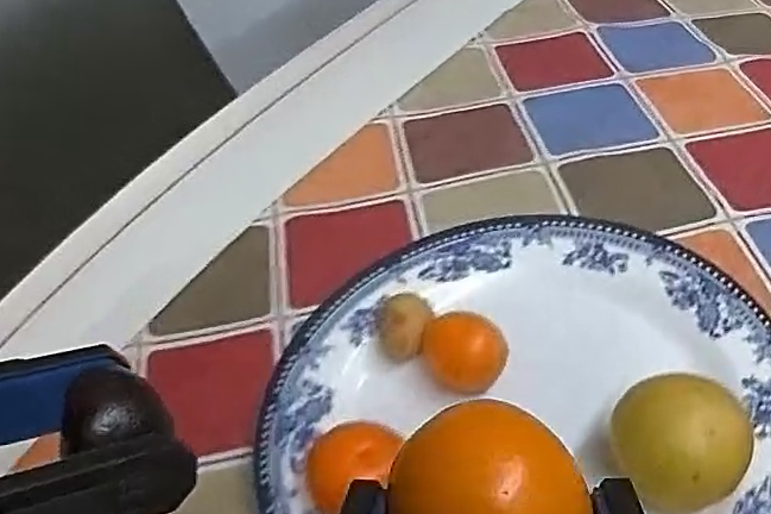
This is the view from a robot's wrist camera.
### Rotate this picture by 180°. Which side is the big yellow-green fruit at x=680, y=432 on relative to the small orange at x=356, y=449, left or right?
left

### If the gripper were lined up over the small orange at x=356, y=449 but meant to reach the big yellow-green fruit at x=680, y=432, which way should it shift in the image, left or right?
right

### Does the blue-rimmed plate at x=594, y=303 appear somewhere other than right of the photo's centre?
no

